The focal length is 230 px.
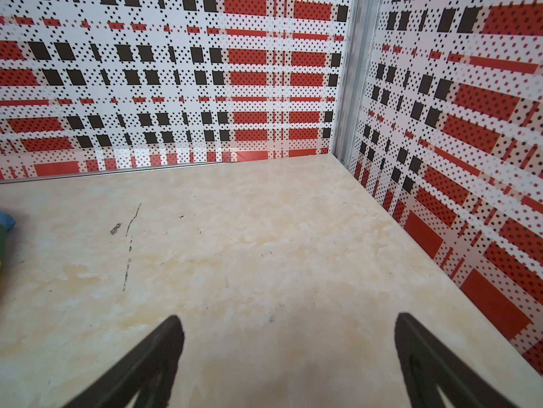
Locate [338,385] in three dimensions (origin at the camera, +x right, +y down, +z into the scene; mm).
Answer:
(52, 131, 175)

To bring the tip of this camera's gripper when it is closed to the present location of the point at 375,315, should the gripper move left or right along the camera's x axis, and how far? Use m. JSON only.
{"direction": "right", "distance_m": 0.094}

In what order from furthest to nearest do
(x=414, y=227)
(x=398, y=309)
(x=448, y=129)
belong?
(x=414, y=227), (x=448, y=129), (x=398, y=309)

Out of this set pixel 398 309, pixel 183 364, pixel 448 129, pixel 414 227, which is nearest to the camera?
pixel 183 364

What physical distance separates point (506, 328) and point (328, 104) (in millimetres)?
432

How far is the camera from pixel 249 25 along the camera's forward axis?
384mm

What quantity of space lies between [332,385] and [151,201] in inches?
12.66

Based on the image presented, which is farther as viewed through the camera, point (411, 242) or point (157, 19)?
point (157, 19)

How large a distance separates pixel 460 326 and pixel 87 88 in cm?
59.6

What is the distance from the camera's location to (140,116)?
442 millimetres

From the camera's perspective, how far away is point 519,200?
210mm

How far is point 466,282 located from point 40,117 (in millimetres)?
690

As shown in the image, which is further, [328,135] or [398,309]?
[328,135]

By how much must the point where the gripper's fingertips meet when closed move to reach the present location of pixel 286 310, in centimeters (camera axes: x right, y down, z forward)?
(0.8, 4.8, 12.7)

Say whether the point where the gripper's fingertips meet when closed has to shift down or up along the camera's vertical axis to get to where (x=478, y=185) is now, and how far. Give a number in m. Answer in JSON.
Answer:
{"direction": "up", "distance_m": 0.069}

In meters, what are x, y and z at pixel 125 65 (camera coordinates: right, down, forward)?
(-0.238, -0.213, 0.393)

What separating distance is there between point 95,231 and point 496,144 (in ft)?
1.574

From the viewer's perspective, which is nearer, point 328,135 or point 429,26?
point 429,26

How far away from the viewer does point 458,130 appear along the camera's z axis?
262 millimetres

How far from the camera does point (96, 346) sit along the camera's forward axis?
20.3 cm

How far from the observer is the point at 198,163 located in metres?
0.496

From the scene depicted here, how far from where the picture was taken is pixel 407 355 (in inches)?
3.16

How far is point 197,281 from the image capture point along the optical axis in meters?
0.250

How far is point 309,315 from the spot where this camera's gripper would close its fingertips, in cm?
13.5

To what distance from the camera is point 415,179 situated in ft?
1.104

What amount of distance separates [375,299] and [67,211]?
1.349ft

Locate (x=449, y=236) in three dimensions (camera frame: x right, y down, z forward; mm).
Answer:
(245, 42, 292)
